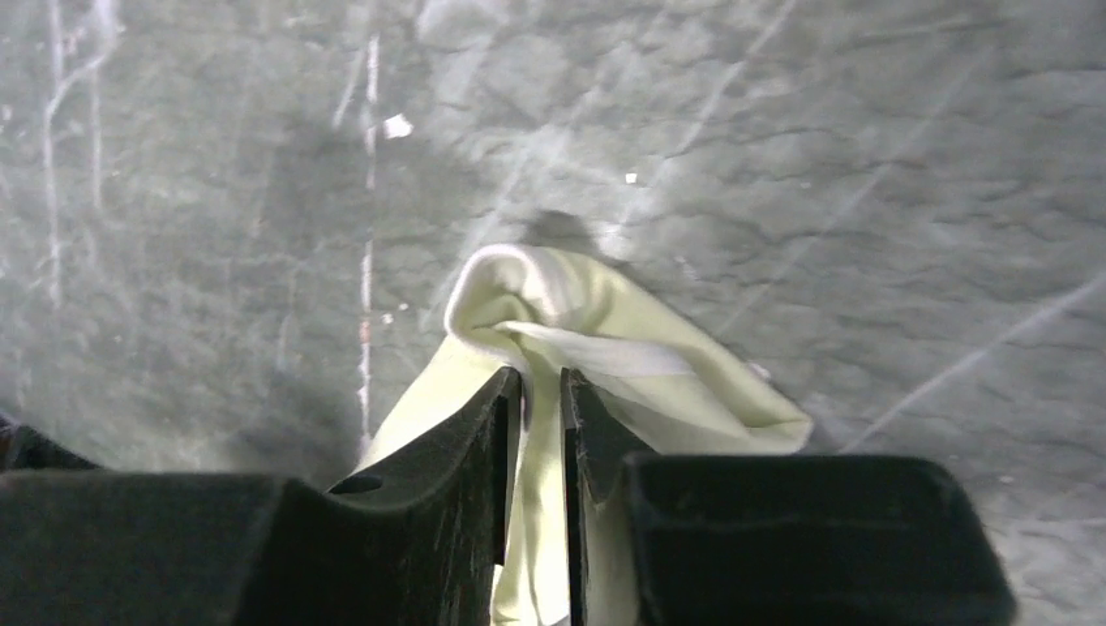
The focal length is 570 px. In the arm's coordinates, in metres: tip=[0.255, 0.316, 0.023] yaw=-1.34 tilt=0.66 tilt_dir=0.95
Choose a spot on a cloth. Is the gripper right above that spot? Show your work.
Cloth: at (547, 312)
Where the gripper would land: (554, 370)
Offset right in the image ~ 0.000 m
Offset up in the image ~ 0.017 m
Image right, in the arm's axes = (cos(yaw), sin(yaw)) = (cos(-1.34), sin(-1.34)) = (0.229, -0.973)
Image up, in the arm's axes = (-sin(yaw), cos(yaw)) = (0.973, 0.229)
Move = offset right * image right + offset up * image up = 0.000 * (0.229, -0.973) + 0.017 * (0.973, 0.229) = (0.017, 0.004) m
New position = tip + move = (0.255, 0.316) + (0.017, 0.004) = (0.272, 0.320) m
Length of the move = sqrt(0.017**2 + 0.004**2) = 0.017 m
Lined up (within 0.02 m)? 0.017 < 0.02, so yes
